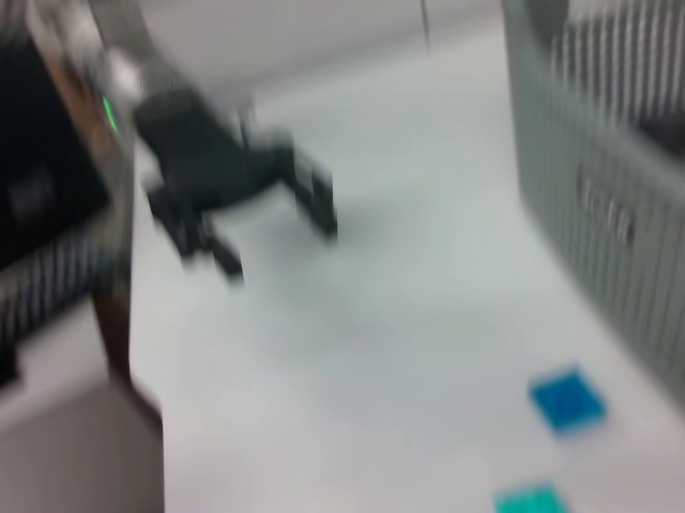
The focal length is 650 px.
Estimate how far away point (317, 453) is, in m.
0.384
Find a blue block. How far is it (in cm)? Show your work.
Position in the image: (564, 400)
Endpoints: (540, 412), (594, 392)
Size in pixels = sqrt((594 - 540)^2 + (412 - 392)^2) = 58 px
Physical size: about 3.2 cm
Distance from the camera = focal length * physical size / size in pixels = 650 * 3.2 / 58 = 35.9 cm
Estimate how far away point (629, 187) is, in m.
0.307
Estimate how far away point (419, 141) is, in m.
0.610
